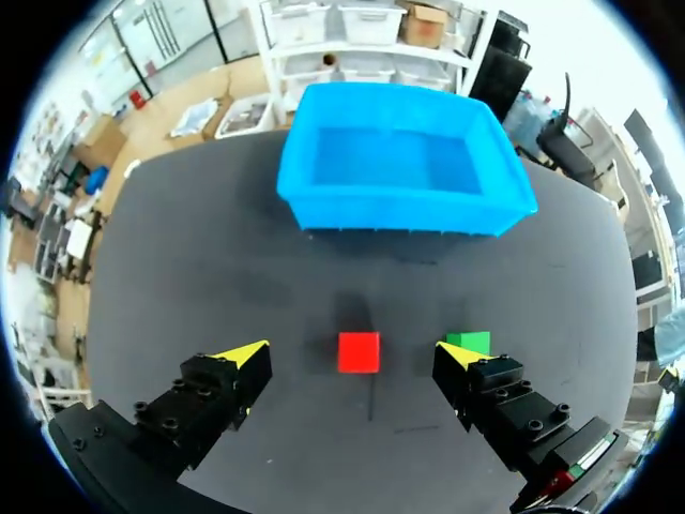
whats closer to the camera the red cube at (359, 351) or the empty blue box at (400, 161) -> The red cube.
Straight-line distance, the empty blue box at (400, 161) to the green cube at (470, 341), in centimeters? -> 20.9 centimeters.
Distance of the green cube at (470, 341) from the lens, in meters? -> 0.161 meters.
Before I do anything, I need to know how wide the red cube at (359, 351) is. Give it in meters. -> 0.031 meters.
